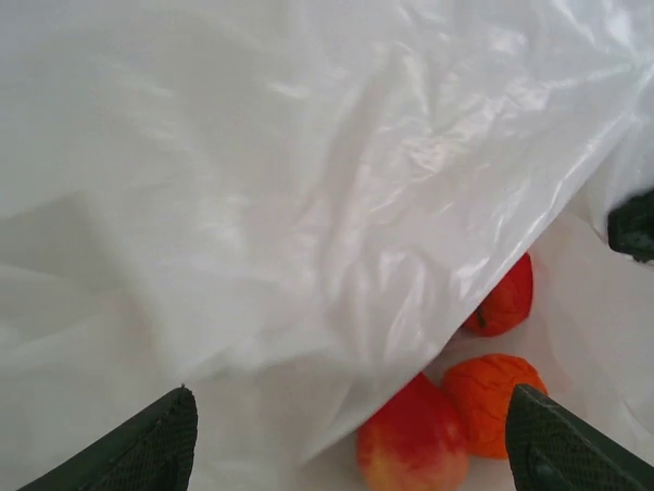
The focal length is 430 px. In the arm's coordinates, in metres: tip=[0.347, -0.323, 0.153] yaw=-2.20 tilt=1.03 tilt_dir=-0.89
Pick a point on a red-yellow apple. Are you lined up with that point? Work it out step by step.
Red-yellow apple: at (413, 450)
Where the gripper would land if lowered vertically: (238, 455)
Gap right in the image ≈ 0.073 m
Gap up in the image ≈ 0.001 m
Image right, in the arm's axes = (cos(yaw), sin(yaw)) = (cos(-2.20), sin(-2.20)) = (-0.589, -0.808)
Image up, in the arm's axes = (-sin(yaw), cos(yaw)) = (0.808, -0.589)
Move = gap right * image right + gap up * image up = 0.073 * (-0.589, -0.808) + 0.001 * (0.808, -0.589) = (-0.042, -0.060) m
Target = tip + move = (0.347, -0.323) + (-0.042, -0.060) = (0.305, -0.383) m
Distance to move = sqrt((-0.042)^2 + (-0.060)^2) = 0.073 m
Lined up (within 0.02 m)? 0.073 >= 0.02, so no
